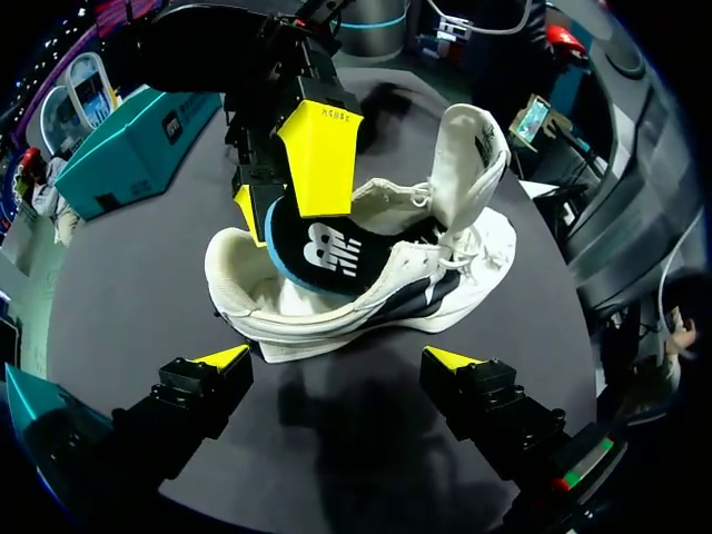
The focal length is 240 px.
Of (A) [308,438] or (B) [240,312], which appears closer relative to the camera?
(B) [240,312]

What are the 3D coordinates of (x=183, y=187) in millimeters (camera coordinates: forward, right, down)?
(296, -267, -128)

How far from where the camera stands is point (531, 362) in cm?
18.9

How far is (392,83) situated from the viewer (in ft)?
1.688

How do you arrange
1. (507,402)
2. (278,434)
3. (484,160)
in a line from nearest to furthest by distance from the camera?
(507,402) < (484,160) < (278,434)

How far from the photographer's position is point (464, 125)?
0.354 ft

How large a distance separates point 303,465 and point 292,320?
0.143m

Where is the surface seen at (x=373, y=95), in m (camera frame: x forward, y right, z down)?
(0.457, 0.060, -0.414)

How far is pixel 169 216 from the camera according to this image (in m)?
0.268

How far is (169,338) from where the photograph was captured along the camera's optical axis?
0.191 meters

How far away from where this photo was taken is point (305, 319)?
12.9 centimetres

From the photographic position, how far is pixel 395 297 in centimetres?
13.5

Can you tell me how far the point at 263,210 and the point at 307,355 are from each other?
5.14 inches

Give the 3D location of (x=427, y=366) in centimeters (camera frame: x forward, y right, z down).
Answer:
(10.2, 3.8, 4.8)

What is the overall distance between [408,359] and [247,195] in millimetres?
183

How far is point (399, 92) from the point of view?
1.570 ft

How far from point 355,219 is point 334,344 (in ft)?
0.332

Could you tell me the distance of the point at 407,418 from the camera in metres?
0.170

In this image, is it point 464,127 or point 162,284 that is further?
point 162,284

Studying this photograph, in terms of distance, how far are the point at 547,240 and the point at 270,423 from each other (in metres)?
0.433

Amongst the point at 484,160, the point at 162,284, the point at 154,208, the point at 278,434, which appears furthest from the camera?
the point at 154,208

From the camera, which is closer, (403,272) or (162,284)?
(403,272)

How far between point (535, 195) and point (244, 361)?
962 mm
